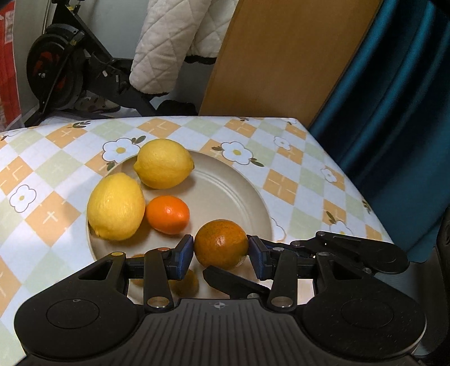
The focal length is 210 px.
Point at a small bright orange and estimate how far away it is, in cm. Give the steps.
Pixel: (167, 214)
Edge pixels: (161, 232), (173, 196)
Size in the image = √((173 - 161)² + (232 - 196)²) = 38 px
Physical size ≈ 3.7 cm
Depth = focal length · physical size / size in the image = 210 · 3.7 / 38 = 20.4 cm
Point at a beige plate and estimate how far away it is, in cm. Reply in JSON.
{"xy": [225, 191], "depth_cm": 27.0}
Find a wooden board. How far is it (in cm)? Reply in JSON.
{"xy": [281, 56], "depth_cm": 42.0}
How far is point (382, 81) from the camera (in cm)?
35.5
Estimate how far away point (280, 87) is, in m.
0.485
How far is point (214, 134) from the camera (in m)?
0.357
